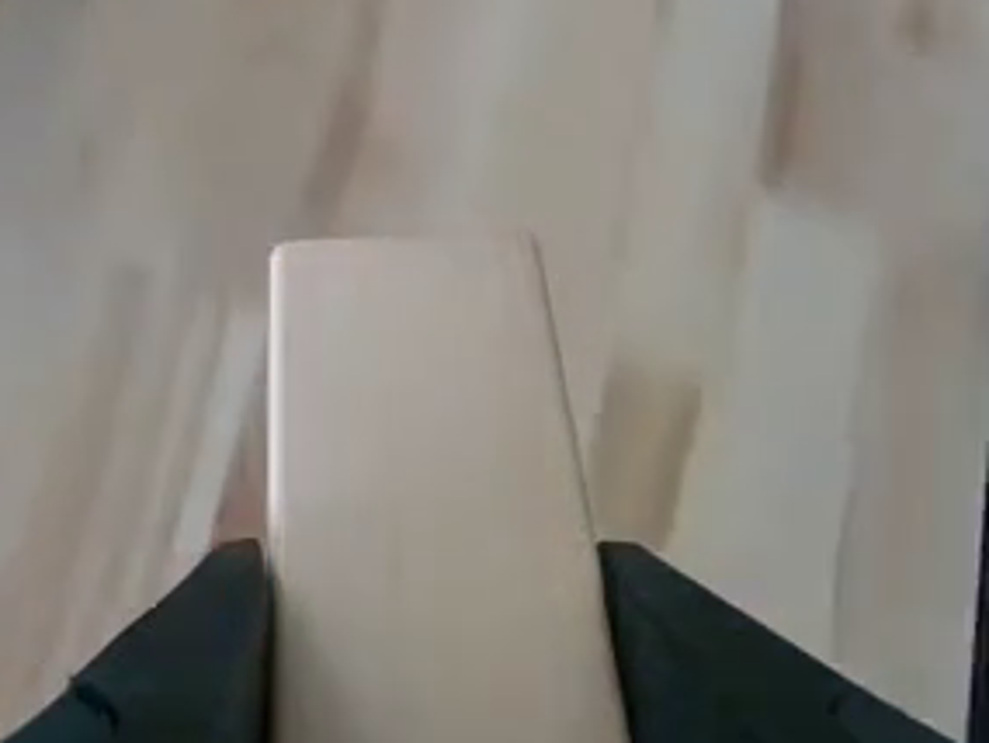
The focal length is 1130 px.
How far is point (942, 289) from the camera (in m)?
0.352
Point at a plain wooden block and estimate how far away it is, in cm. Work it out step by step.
Position in the image: (449, 710)
Edge pixels: (272, 562), (595, 558)
Apparent size = √((595 - 272)² + (562 - 558)²) = 323 px
Real size ≈ 2.8 cm
Distance from the camera = focal length × real size / apparent size = 1130 × 2.8 / 323 = 9.8 cm
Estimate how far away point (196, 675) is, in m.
0.077
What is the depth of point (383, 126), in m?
0.306
